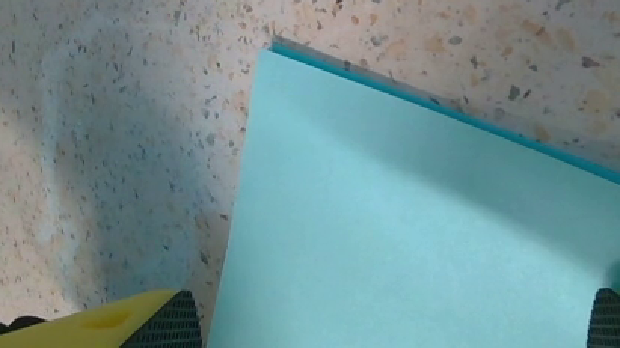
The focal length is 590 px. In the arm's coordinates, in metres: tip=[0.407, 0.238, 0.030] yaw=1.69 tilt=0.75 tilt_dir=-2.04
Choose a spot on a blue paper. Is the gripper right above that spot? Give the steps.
Blue paper: pixel (420, 259)
Spot straight below the gripper: (468, 278)
Offset right in the image ≈ -0.012 m
Offset up in the image ≈ 0.001 m
Image right, in the arm's axes = (cos(yaw), sin(yaw)) = (cos(1.69), sin(1.69)) = (-0.119, 0.993)
Image up, in the arm's axes = (-sin(yaw), cos(yaw)) = (-0.993, -0.119)
Move = offset right · image right + offset up · image up = -0.012 · (-0.119, 0.993) + 0.001 · (-0.993, -0.119) = (0.000, -0.012) m
Goal = tip + move = (0.407, 0.238) + (0.000, -0.012) = (0.407, 0.226) m
Length of the move = √(0.000² + (-0.012)²) = 0.012 m
Lined up (within 0.02 m)? 0.012 < 0.02, so yes
